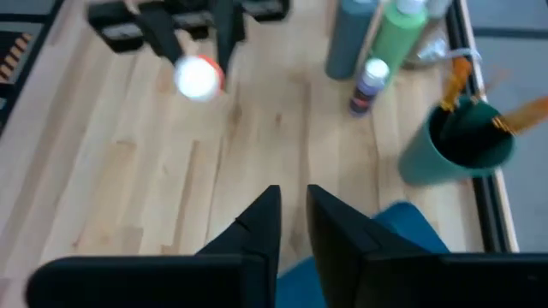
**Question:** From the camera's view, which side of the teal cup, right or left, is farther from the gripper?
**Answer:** right

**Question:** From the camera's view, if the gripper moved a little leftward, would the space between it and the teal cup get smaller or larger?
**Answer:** larger

